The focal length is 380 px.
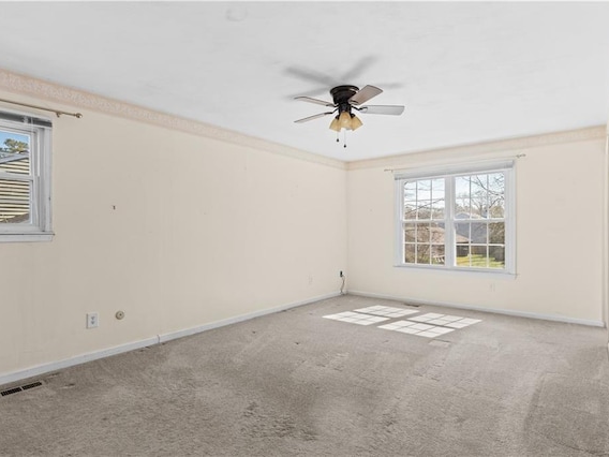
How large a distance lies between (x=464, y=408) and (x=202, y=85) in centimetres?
315

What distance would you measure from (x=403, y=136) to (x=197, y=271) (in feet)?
10.1

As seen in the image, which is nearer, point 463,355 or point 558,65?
point 558,65

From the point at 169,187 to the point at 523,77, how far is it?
134 inches

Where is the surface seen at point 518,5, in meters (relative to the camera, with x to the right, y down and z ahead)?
(1.17, -1.22, 2.10)

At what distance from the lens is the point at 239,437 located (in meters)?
2.15

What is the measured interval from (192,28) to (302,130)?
2.43 meters

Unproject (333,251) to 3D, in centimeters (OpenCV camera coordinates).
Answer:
(50, 39, 645)

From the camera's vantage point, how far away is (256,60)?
8.99 feet

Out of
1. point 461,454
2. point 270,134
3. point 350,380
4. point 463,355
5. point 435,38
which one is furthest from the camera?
point 270,134

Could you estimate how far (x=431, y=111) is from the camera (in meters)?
3.91

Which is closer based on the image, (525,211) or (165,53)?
(165,53)

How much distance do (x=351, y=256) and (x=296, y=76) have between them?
13.6 ft

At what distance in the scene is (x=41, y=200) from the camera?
3.11m

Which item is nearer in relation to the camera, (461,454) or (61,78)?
(461,454)

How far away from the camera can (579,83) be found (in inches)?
127

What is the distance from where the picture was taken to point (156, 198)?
12.7 ft

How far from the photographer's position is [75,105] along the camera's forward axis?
3303 millimetres

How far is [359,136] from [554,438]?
12.2ft

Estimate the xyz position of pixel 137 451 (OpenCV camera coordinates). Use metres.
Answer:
(-0.89, 1.19, 2.01)

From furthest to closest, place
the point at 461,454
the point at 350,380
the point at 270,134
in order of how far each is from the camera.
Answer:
1. the point at 270,134
2. the point at 350,380
3. the point at 461,454

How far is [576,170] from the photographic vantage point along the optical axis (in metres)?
4.70

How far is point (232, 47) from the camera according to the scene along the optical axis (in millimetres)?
2545
